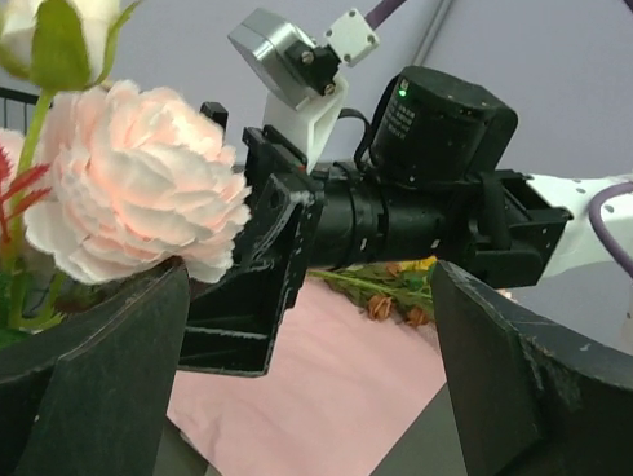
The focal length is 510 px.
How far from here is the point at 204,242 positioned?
5.52 inches

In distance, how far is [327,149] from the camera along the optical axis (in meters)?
1.202

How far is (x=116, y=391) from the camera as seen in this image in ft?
0.320

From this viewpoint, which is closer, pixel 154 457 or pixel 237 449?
pixel 154 457

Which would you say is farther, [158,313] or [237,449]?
[237,449]

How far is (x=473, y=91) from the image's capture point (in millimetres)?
278

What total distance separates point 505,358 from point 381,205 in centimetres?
20.5

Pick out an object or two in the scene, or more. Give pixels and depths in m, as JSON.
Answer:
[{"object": "pale bud", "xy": [58, 3], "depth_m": 0.103}]

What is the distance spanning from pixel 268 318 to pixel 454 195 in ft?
0.461

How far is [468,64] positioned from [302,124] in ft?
3.113

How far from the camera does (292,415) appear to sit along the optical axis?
0.610 m

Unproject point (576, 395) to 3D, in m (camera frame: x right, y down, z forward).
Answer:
(0.035, 0.021, 0.070)

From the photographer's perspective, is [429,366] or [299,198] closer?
[299,198]

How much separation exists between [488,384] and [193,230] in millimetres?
81

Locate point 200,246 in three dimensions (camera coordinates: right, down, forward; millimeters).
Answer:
(-32, 2, 141)

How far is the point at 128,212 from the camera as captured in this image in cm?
12.8

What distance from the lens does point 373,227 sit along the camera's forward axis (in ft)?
0.950

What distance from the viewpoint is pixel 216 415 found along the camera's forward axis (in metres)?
0.552
